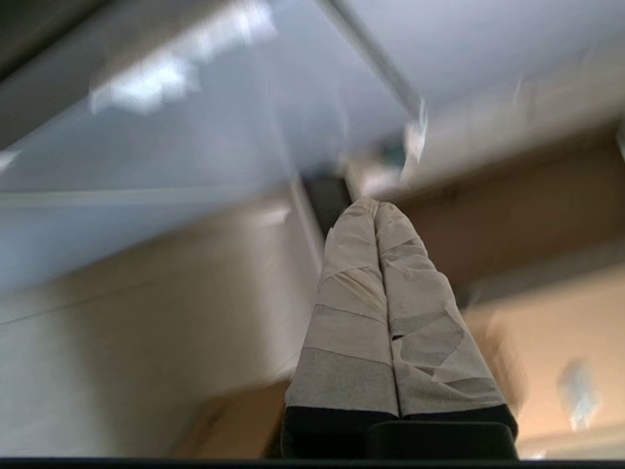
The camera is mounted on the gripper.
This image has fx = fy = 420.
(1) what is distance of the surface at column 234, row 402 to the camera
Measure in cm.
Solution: 170.6
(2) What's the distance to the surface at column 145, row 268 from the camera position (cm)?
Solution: 166.4
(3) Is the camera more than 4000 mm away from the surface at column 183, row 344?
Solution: no
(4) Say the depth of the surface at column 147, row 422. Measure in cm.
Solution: 144.7
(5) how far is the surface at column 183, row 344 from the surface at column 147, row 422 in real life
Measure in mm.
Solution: 330
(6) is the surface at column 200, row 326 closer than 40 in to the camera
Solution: no
